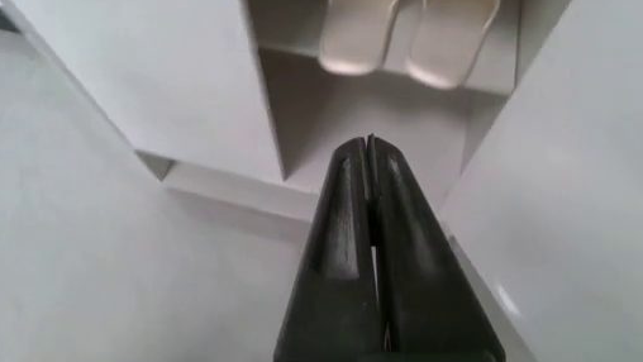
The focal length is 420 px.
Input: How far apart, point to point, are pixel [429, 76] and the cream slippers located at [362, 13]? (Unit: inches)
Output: 4.7
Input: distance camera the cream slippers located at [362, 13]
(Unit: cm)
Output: 51.7
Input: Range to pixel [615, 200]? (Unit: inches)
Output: 13.8
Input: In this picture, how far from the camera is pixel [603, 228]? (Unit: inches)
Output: 14.8
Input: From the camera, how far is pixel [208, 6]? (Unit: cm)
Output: 39.8
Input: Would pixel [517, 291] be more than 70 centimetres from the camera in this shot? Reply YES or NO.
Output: NO
